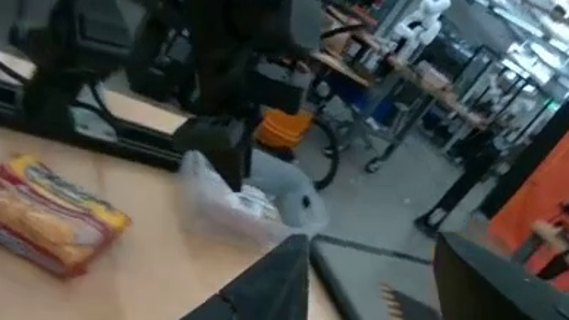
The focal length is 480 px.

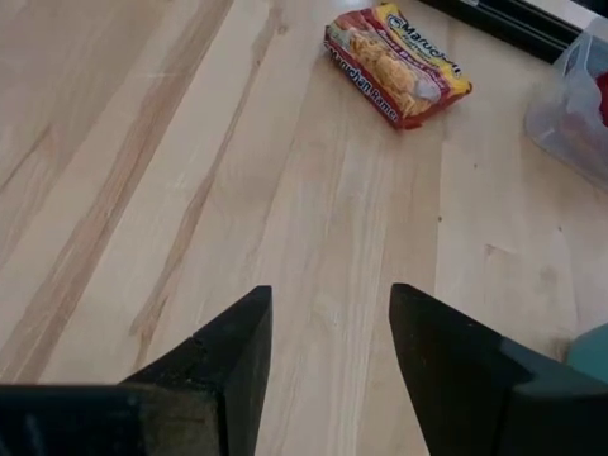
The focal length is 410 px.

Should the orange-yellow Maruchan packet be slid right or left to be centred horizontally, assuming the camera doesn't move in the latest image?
Left.
